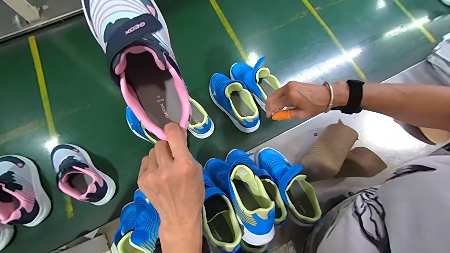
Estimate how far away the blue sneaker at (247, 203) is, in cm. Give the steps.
Opposite edges: (238, 149), (264, 245)
Actual size parallel to the image plane ≈ 23.1 cm
Apparent size = √((264 - 238)² + (245 - 149)²) = 99 px
Focal length ≈ 200 px
Depth = focal length · actual size / apparent size = 200 · 23.1 / 99 = 46.7 cm
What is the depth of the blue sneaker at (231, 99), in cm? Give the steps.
Opposite edges: (212, 75), (259, 126)
Actual size parallel to the image plane ≈ 21.6 cm
Apparent size = √((259 - 212)² + (126 - 75)²) = 69 px
Depth = focal length · actual size / apparent size = 200 · 21.6 / 69 = 62.6 cm
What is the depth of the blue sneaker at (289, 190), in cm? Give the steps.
Opposite edges: (266, 147), (314, 224)
Actual size parallel to the image plane ≈ 23.4 cm
Apparent size = √((314 - 266)² + (224 - 147)²) = 91 px
Depth = focal length · actual size / apparent size = 200 · 23.4 / 91 = 51.4 cm
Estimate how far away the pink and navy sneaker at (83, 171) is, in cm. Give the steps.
Opposite edges: (53, 148), (105, 204)
Actual size parallel to the image plane ≈ 21.5 cm
Apparent size = √((105 - 53)² + (204 - 148)²) = 76 px
Depth = focal length · actual size / apparent size = 200 · 21.5 / 76 = 56.6 cm
